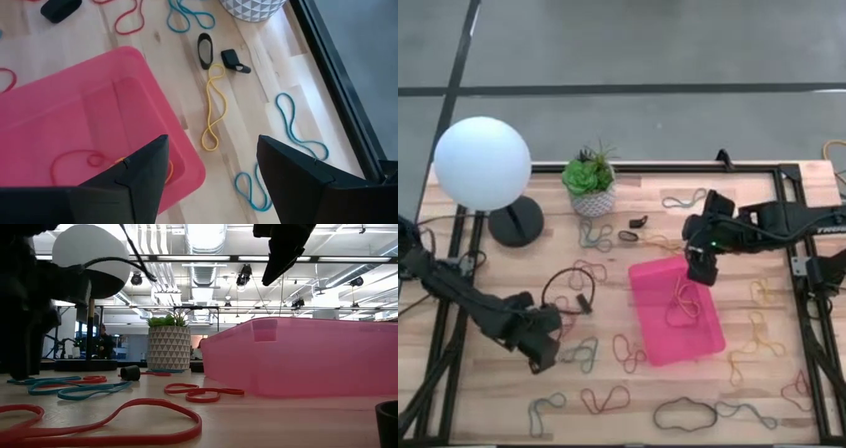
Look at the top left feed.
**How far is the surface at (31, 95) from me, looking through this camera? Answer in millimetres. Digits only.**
231

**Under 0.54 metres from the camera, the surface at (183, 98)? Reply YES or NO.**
YES

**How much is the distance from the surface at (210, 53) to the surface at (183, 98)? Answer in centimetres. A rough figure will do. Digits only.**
9

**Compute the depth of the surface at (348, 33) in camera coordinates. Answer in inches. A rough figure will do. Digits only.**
65

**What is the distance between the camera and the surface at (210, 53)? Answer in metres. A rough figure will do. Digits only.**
0.33

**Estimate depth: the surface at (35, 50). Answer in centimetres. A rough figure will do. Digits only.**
28

